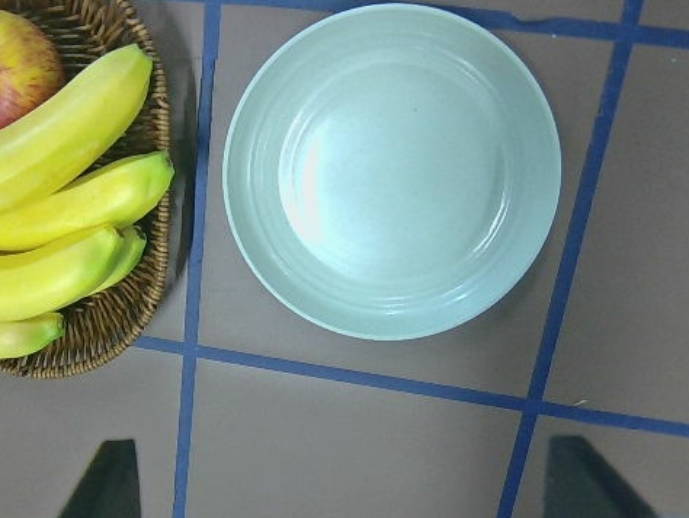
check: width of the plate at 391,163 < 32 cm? Yep.
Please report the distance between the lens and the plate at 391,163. 16.3 in.
